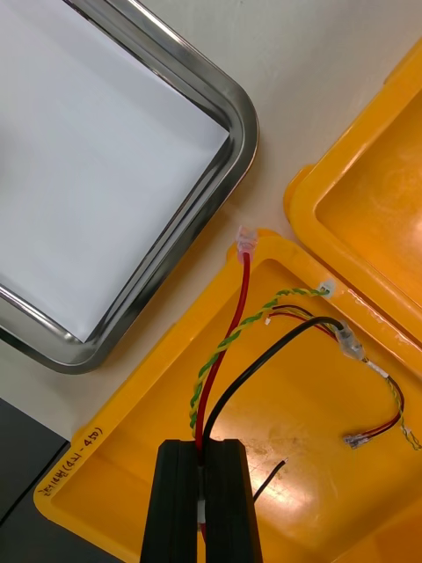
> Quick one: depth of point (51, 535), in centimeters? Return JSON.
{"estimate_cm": 53}
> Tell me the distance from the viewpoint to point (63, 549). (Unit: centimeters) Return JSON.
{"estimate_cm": 54}
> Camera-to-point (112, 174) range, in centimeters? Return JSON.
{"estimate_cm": 26}
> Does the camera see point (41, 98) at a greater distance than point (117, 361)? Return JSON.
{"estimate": false}
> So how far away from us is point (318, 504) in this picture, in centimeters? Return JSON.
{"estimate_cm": 36}
